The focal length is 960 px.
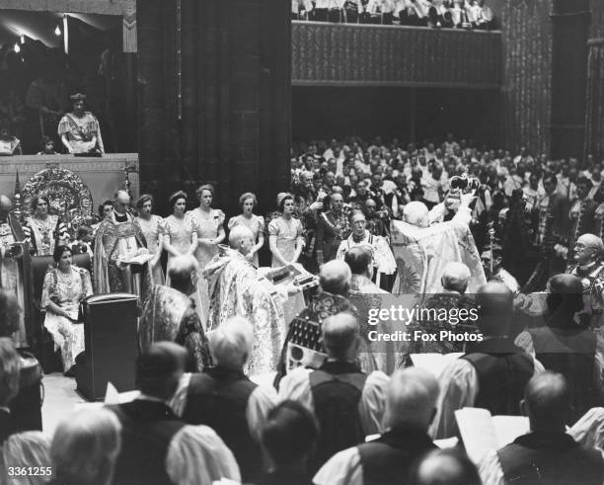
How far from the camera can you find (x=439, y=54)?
951 inches

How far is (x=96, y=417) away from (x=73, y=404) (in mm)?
4832

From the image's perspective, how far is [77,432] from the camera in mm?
3186

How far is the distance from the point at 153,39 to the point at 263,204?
2.53 m

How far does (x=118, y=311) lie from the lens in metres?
7.82

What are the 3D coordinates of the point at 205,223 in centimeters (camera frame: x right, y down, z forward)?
(-105, -20, 1052)

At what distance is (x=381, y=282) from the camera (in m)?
10.5

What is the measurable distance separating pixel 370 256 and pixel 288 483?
3.69 metres

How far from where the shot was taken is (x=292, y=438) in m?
3.29

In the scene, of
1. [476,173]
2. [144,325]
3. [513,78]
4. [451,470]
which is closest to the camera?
[451,470]

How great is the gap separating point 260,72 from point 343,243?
3.86 metres

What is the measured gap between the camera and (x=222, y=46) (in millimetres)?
12070

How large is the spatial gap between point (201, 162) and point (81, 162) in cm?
180

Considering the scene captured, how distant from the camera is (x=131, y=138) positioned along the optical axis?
14.6 meters

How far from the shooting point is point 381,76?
23.6m

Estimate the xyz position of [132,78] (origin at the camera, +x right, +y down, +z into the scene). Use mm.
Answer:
(-2548, -2466, 14500)

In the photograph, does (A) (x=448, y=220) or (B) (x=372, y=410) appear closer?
(B) (x=372, y=410)

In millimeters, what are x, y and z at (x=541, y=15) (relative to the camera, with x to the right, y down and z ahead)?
(5851, -5549, 23547)

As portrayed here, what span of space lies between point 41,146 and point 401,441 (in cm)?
1189

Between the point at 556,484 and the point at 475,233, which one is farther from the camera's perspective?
the point at 475,233

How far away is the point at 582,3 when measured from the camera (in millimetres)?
22391

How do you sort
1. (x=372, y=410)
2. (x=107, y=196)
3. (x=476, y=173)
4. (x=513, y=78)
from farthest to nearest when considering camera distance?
(x=513, y=78) > (x=476, y=173) > (x=107, y=196) > (x=372, y=410)

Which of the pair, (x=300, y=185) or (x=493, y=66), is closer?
(x=300, y=185)
